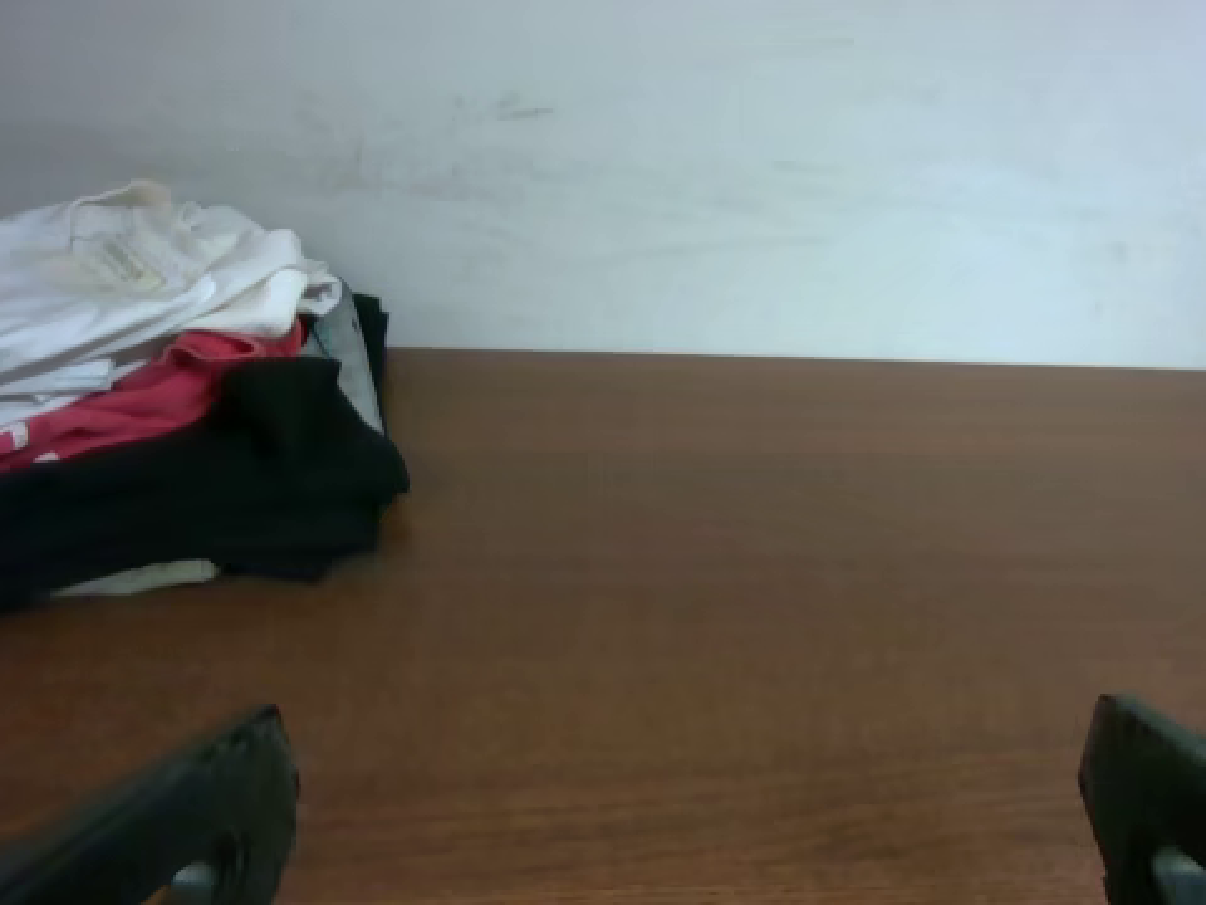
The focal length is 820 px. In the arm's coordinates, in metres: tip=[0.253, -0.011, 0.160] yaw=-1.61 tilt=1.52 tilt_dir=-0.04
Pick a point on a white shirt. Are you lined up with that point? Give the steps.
White shirt: at (66, 302)
Where the gripper would land if lowered vertically: below the image
Offset right in the image: about -0.289 m
Offset up in the image: about 0.293 m
Image right, in the arm's axes = (cos(yaw), sin(yaw)) = (cos(-1.61), sin(-1.61)) = (-0.039, -0.999)
Image up, in the arm's axes = (-sin(yaw), cos(yaw)) = (0.999, -0.039)
Move = offset right * image right + offset up * image up = -0.289 * (-0.039, -0.999) + 0.293 * (0.999, -0.039) = (0.304, 0.277) m
Goal = tip + move = (0.253, -0.011) + (0.304, 0.277) = (0.557, 0.266) m
Length of the move = sqrt(0.304^2 + 0.277^2) = 0.411 m
Lined up (within 0.02 m)? 0.411 >= 0.02, so no
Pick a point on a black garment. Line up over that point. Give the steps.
Black garment: at (194, 491)
Where the gripper would land if lowered vertically: below the image
Offset right in the image: about -0.218 m
Offset up in the image: about 0.243 m
Image right, in the arm's axes = (cos(yaw), sin(yaw)) = (cos(-1.61), sin(-1.61)) = (-0.039, -0.999)
Image up, in the arm's axes = (-sin(yaw), cos(yaw)) = (0.999, -0.039)
Move = offset right * image right + offset up * image up = -0.218 * (-0.039, -0.999) + 0.243 * (0.999, -0.039) = (0.251, 0.208) m
Goal = tip + move = (0.253, -0.011) + (0.251, 0.208) = (0.504, 0.197) m
Length of the move = sqrt(0.251^2 + 0.208^2) = 0.326 m
Lined up before the move (within 0.02 m)? 0.326 >= 0.02, so no
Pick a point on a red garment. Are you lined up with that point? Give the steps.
Red garment: at (94, 428)
Where the gripper would land if lowered vertically: below the image
Offset right in the image: about -0.273 m
Offset up in the image: about 0.266 m
Image right, in the arm's axes = (cos(yaw), sin(yaw)) = (cos(-1.61), sin(-1.61)) = (-0.039, -0.999)
Image up, in the arm's axes = (-sin(yaw), cos(yaw)) = (0.999, -0.039)
Move = offset right * image right + offset up * image up = -0.273 * (-0.039, -0.999) + 0.266 * (0.999, -0.039) = (0.276, 0.262) m
Goal = tip + move = (0.253, -0.011) + (0.276, 0.262) = (0.529, 0.251) m
Length of the move = sqrt(0.276^2 + 0.262^2) = 0.381 m
Lined up (within 0.02 m)? 0.381 >= 0.02, so no
